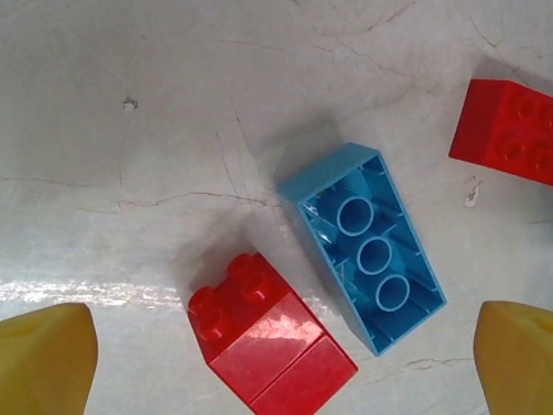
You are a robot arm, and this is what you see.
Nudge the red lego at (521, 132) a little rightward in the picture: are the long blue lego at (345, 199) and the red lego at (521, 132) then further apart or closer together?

further apart

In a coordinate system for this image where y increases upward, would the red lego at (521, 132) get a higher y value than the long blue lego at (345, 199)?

yes

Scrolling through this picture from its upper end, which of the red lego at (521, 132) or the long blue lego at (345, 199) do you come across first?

the red lego

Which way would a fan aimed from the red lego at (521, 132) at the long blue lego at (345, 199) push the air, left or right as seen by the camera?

left

